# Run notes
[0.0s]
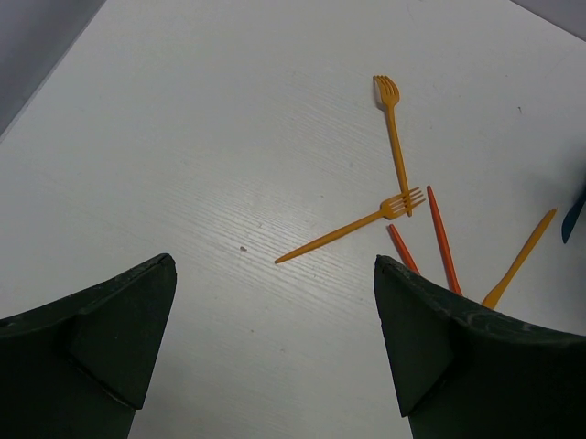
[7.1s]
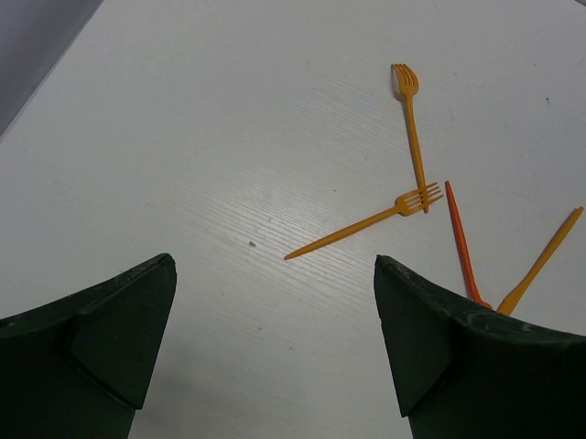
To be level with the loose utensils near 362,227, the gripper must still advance 0.148 m.
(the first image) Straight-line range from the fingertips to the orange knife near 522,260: 0.385 m.
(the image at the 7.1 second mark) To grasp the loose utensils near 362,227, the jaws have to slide right.
